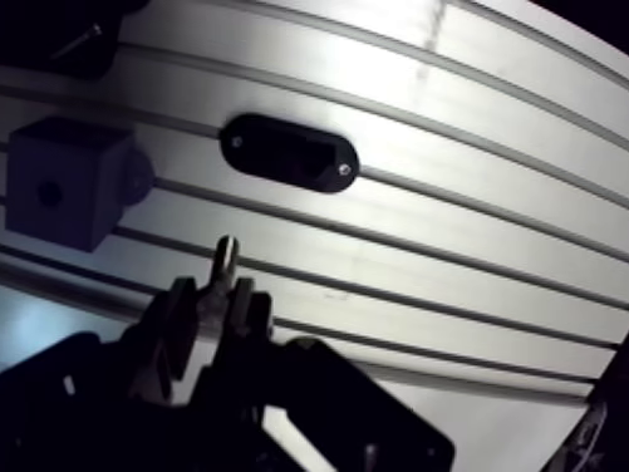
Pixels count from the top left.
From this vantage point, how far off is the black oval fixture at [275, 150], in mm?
344 mm.
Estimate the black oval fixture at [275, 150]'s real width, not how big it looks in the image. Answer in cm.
4.2 cm.
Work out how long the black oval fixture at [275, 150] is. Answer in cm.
10.6 cm.
